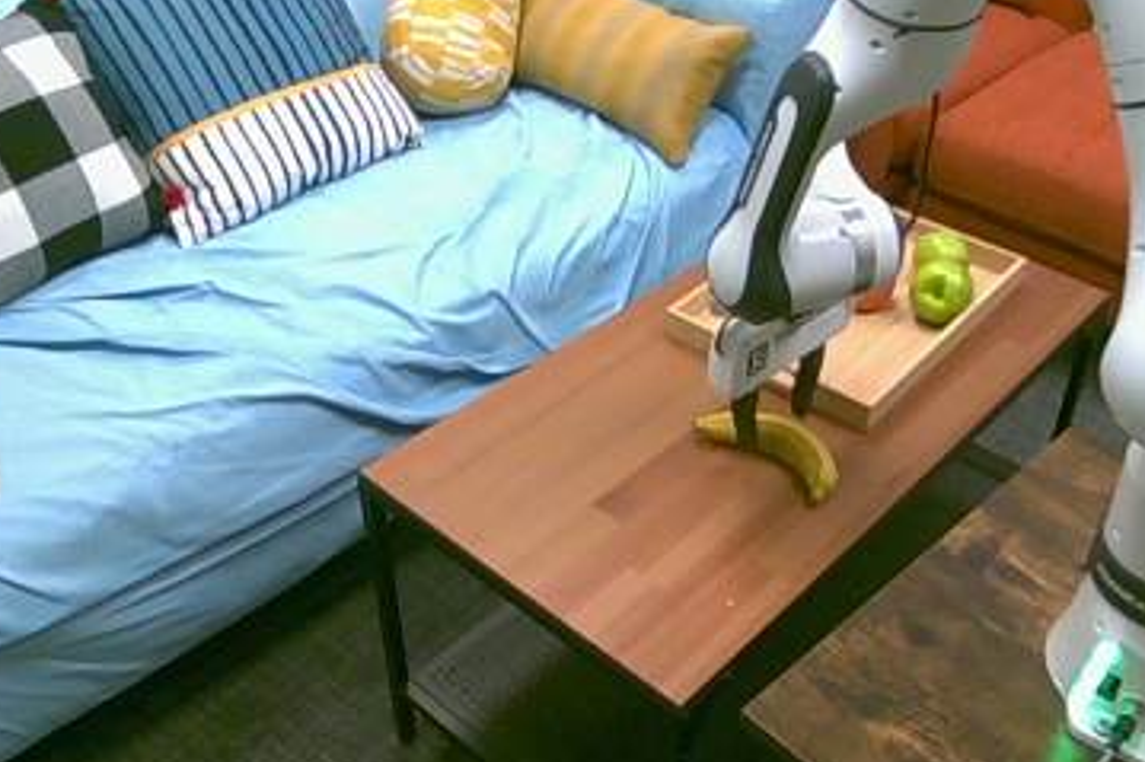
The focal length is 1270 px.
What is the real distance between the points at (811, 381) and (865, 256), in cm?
27.8
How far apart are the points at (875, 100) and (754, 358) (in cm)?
34.3
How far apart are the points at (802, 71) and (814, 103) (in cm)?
3.0
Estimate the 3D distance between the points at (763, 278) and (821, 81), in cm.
18.0
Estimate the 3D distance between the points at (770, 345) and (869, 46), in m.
0.380
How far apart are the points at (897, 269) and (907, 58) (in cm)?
23.4
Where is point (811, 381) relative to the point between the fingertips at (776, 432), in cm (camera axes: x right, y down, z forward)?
3.7, -5.6, -0.8
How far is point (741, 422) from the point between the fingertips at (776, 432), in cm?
6.7
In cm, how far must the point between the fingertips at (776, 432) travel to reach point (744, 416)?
7.6
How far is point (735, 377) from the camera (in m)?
1.233
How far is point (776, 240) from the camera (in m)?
1.054
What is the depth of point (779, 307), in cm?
108.4
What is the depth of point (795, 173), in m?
1.017
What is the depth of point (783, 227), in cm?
104.8
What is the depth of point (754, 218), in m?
1.068
